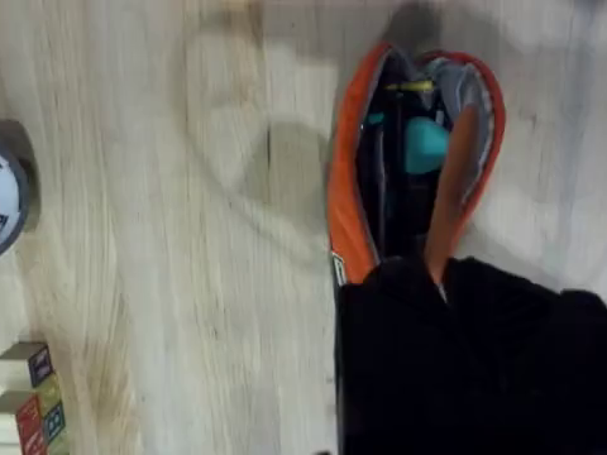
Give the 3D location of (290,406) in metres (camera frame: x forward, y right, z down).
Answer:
(0.438, -0.012, 0.170)

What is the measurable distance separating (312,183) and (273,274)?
0.288ft

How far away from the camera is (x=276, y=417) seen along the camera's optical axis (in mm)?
442

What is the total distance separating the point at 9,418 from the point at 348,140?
1.191 feet

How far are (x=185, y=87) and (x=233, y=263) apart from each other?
14.9cm

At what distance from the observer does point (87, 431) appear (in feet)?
1.524

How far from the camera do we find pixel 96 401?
0.454 meters

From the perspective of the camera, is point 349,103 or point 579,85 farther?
point 579,85

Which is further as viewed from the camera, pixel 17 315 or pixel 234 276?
pixel 17 315

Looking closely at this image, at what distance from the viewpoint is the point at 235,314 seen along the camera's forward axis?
41.7 cm

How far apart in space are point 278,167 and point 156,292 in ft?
0.522

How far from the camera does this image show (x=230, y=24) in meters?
0.354

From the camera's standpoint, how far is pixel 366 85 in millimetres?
273

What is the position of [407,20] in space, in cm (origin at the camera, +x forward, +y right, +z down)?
(34.2, 7.8, -15.4)

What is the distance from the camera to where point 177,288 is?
0.415 metres

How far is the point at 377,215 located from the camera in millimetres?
346

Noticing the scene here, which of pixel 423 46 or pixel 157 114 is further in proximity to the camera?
pixel 157 114
